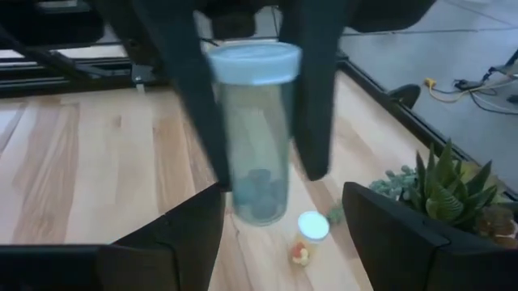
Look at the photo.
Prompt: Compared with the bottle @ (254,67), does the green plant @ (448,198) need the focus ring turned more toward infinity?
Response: yes

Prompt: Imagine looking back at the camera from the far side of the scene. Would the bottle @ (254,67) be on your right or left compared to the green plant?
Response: right

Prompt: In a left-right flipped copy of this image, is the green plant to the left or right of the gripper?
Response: left

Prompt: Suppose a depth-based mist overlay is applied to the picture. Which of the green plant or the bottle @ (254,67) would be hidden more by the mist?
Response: the green plant

